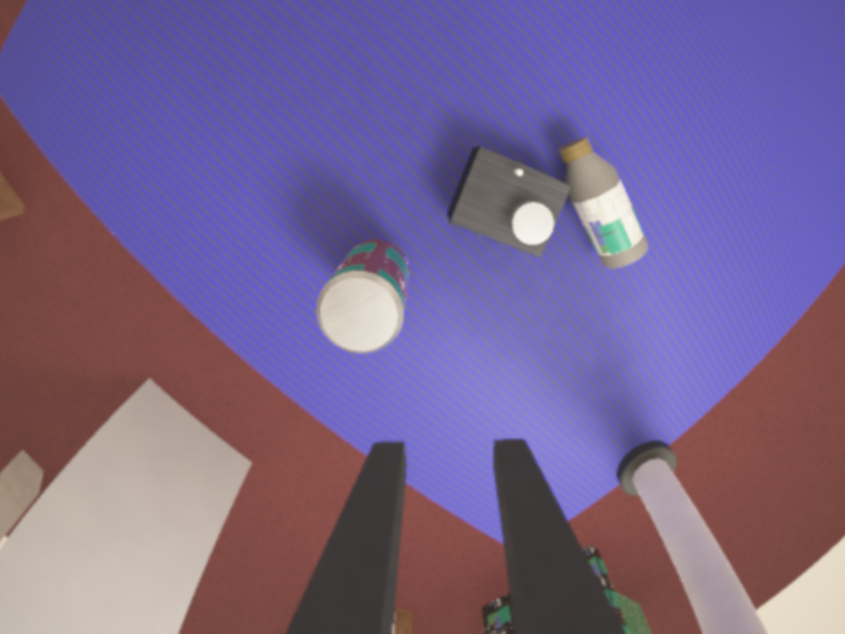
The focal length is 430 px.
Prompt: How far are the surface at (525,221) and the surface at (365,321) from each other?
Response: 151 millimeters

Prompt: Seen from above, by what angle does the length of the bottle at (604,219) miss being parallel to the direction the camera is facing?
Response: 33°

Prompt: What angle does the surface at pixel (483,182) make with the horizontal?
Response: 0°

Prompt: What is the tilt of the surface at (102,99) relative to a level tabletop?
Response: 0°

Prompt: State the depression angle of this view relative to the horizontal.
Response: 68°

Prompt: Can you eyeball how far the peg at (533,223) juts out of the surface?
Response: 14 millimeters

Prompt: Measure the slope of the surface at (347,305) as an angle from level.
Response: 0°

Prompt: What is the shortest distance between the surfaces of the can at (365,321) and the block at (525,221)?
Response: 57 millimeters

